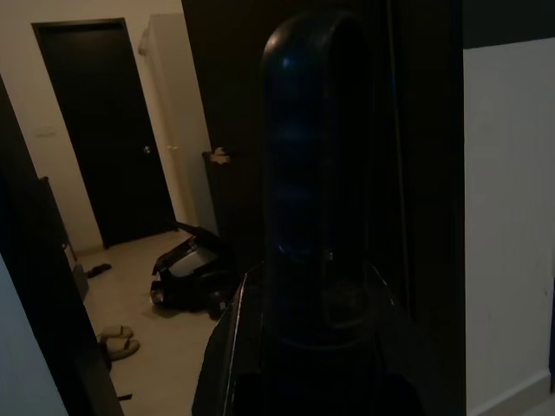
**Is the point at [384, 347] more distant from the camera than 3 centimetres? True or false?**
True.

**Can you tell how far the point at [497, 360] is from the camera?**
82.7 centimetres.

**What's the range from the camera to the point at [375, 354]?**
6.8 centimetres.

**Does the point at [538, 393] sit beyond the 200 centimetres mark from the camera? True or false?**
False.

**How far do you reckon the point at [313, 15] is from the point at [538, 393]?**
119.7 centimetres.

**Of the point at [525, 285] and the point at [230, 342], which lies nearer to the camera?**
The point at [230, 342].

